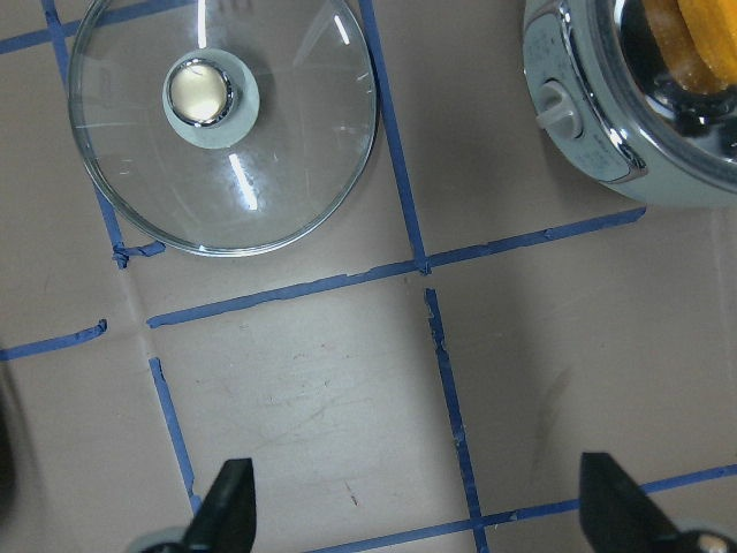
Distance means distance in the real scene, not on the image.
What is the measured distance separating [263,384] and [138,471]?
138 millimetres

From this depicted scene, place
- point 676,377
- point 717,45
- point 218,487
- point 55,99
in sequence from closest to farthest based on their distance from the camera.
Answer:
point 218,487
point 717,45
point 55,99
point 676,377

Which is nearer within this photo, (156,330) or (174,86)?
(174,86)

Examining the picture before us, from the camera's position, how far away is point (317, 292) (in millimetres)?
439

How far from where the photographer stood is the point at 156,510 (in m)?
0.471

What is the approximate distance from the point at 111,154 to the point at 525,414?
401mm

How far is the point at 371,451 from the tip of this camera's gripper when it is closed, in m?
0.314

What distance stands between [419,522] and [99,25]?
0.485m

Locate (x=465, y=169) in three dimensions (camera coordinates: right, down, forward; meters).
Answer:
(0.073, -0.084, 0.422)

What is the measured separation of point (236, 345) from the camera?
44.6 centimetres

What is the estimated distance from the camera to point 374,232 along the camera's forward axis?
430 millimetres

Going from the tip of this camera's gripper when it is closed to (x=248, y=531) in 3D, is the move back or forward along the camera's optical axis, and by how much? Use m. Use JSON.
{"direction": "back", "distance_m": 0.021}

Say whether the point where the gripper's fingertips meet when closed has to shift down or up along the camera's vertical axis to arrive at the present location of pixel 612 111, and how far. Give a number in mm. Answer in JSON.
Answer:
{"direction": "up", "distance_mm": 148}

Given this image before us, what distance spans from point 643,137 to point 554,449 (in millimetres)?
281

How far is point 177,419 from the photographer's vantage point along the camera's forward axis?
457 mm

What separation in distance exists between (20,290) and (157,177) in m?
0.152

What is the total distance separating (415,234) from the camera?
43.0 centimetres

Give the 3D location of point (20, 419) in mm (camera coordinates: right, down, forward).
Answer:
(-306, 125, 459)

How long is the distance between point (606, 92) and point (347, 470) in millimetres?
353

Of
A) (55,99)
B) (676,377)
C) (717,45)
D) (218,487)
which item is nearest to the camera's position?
(218,487)

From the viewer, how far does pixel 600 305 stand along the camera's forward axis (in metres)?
0.438

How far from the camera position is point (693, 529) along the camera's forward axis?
463mm

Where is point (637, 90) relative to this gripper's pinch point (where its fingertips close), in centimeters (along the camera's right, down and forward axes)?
(13.1, -15.8, 12.6)

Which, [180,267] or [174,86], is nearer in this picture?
[174,86]

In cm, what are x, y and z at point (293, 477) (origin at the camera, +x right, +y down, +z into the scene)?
(-7.0, 17.6, 46.4)

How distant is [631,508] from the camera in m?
0.117

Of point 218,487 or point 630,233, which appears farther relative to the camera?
point 630,233
